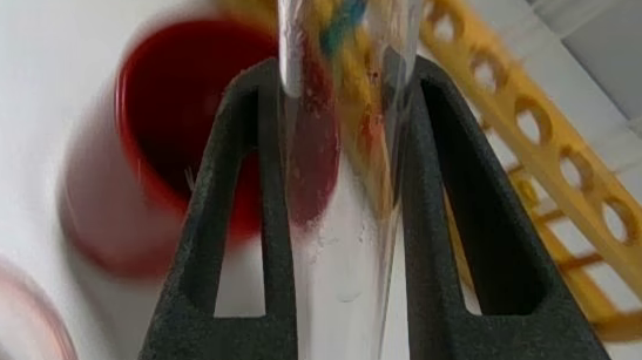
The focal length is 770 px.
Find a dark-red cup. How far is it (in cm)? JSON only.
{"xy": [182, 48], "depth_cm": 26.8}
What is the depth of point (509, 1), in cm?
51.9
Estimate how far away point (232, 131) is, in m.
0.16
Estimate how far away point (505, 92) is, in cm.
33.0
